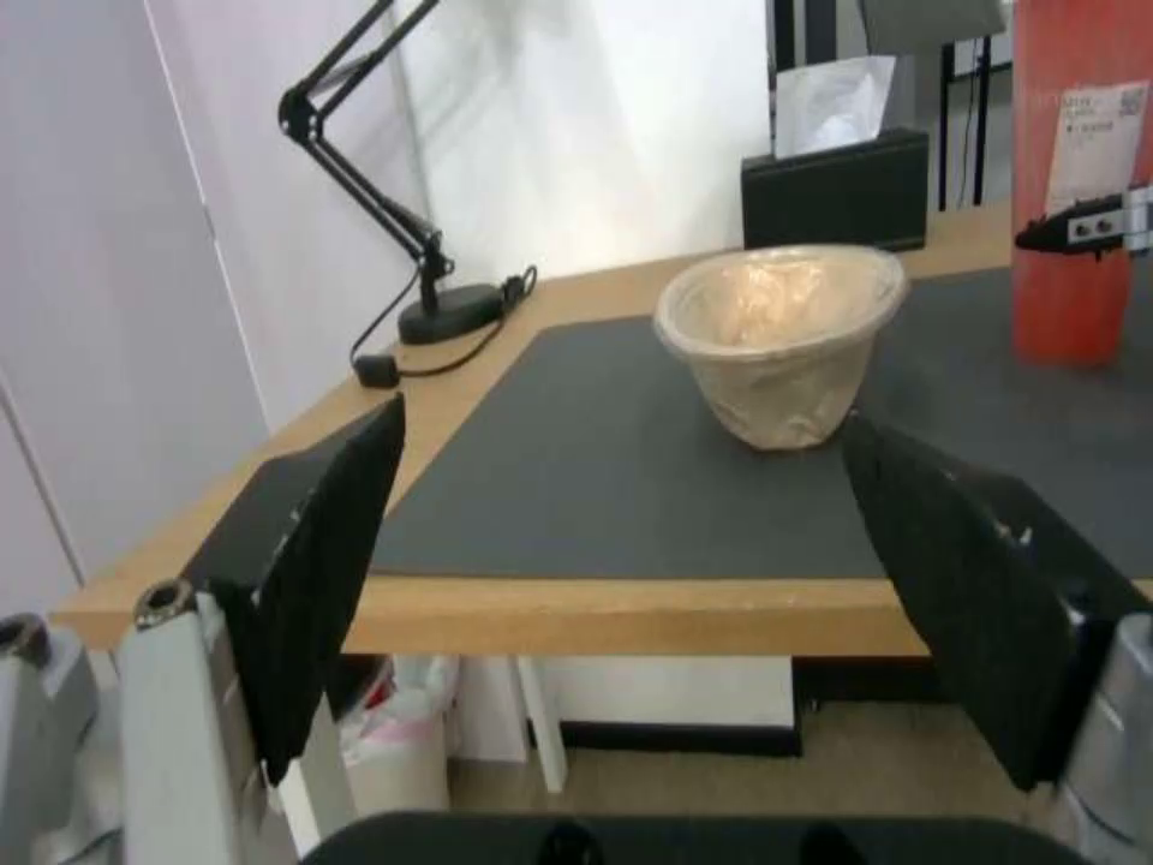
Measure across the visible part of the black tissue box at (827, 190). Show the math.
Physical size ~ 19.8 cm
Edges: (741, 190), (927, 190)
Size in pixels = 927 - 741 = 186 px
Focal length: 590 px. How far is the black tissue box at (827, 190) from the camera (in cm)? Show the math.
Depth = focal length * physical size / size in pixels = 590 * 19.8 / 186 = 62.8 cm
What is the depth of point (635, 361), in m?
0.544
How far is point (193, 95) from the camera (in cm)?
95.5
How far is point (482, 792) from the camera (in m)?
1.224
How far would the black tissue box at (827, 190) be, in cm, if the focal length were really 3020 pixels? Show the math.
Depth = focal length * physical size / size in pixels = 3020 * 19.8 / 186 = 321.5 cm
